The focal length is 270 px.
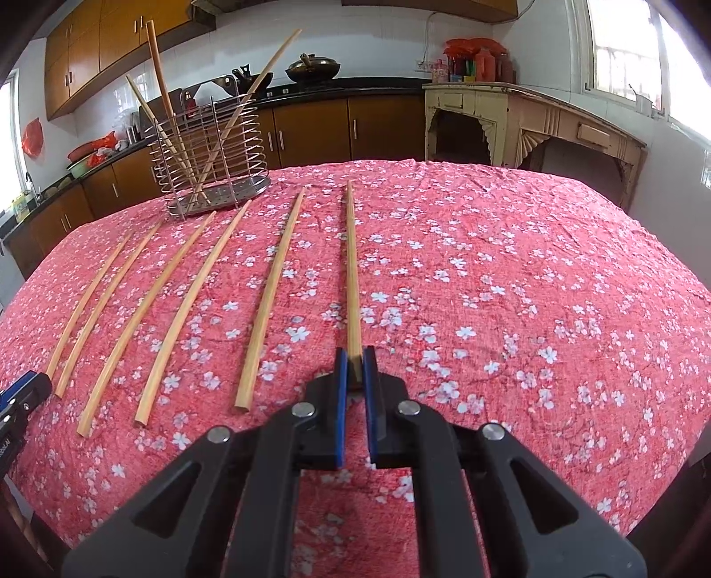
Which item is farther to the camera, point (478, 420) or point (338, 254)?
point (338, 254)

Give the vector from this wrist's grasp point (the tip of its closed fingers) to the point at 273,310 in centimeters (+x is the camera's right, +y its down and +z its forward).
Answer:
(-4.9, -2.5, 2.7)

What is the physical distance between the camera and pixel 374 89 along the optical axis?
105.9cm

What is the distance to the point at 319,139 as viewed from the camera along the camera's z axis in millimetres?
1206

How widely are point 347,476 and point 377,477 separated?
1.1 cm

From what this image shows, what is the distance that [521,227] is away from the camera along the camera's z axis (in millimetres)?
226

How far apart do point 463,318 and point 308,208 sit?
189 mm

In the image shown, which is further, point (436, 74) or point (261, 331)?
point (436, 74)

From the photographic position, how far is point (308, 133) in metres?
1.176

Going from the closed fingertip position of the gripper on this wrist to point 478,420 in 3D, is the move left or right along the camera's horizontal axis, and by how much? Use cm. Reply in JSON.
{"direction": "right", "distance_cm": 5.3}

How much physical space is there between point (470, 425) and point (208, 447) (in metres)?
0.100

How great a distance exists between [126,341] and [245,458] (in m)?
0.146

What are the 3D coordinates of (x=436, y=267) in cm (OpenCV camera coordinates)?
(5.6, -1.5, 18.1)

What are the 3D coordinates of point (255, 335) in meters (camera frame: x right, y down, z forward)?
(-0.052, 0.024, 0.138)

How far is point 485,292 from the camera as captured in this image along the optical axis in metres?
0.159

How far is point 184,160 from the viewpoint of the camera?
0.799ft

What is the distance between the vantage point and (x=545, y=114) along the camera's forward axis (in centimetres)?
48.7

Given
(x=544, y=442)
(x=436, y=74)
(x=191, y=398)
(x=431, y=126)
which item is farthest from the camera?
(x=436, y=74)

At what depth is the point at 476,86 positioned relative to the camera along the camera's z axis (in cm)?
58.4

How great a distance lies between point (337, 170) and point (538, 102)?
2.012 feet

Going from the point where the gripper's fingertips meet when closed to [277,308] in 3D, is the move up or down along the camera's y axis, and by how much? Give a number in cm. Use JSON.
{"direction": "up", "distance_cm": 2.6}

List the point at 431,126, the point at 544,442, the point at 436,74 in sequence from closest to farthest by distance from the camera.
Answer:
1. the point at 544,442
2. the point at 431,126
3. the point at 436,74

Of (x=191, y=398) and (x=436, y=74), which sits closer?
(x=191, y=398)

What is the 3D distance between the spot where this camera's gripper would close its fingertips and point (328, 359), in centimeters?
1.4

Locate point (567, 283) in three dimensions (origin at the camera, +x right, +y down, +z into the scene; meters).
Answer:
(0.162, -0.005, 0.161)

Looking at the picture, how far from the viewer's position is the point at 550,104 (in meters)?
0.462
